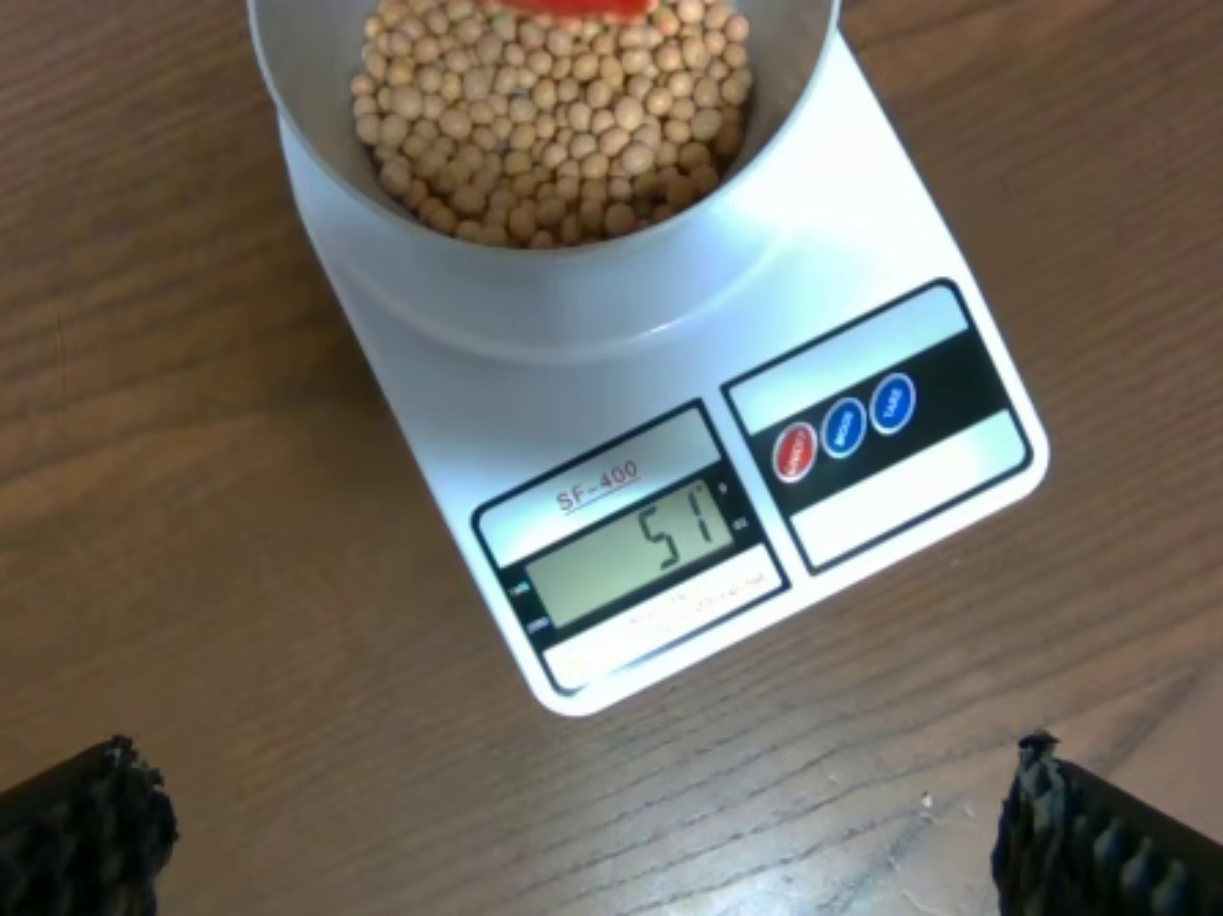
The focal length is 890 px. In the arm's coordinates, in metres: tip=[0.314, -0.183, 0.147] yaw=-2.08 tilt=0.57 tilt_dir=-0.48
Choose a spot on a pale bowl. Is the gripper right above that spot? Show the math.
Pale bowl: at (788, 113)
Where the gripper would land: (596, 684)
Error right in the image ~ 0.039 m
Error up in the image ~ 0.119 m
Image right, in the arm's axes = (cos(yaw), sin(yaw)) = (cos(-2.08), sin(-2.08)) = (-0.487, -0.873)
Image up, in the arm's axes = (-sin(yaw), cos(yaw)) = (0.873, -0.487)
Move = error right * image right + error up * image up = 0.039 * (-0.487, -0.873) + 0.119 * (0.873, -0.487) = (0.085, -0.092) m
Goal = tip + move = (0.314, -0.183) + (0.085, -0.092) = (0.399, -0.275) m
Length of the move = sqrt(0.085**2 + (-0.092)**2) = 0.125 m
Lined up (within 0.02 m)? 0.125 >= 0.02, so no
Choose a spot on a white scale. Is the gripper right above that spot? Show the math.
White scale: at (802, 478)
Where the gripper would land: (596, 684)
Error right in the image ~ 0.054 m
Error up in the image ~ 0.054 m
Image right, in the arm's axes = (cos(yaw), sin(yaw)) = (cos(-2.08), sin(-2.08)) = (-0.487, -0.873)
Image up, in the arm's axes = (-sin(yaw), cos(yaw)) = (0.873, -0.487)
Move = error right * image right + error up * image up = 0.054 * (-0.487, -0.873) + 0.054 * (0.873, -0.487) = (0.021, -0.073) m
Goal = tip + move = (0.314, -0.183) + (0.021, -0.073) = (0.335, -0.256) m
Length of the move = sqrt(0.021**2 + (-0.073)**2) = 0.076 m
Lined up (within 0.02 m)? 0.076 >= 0.02, so no
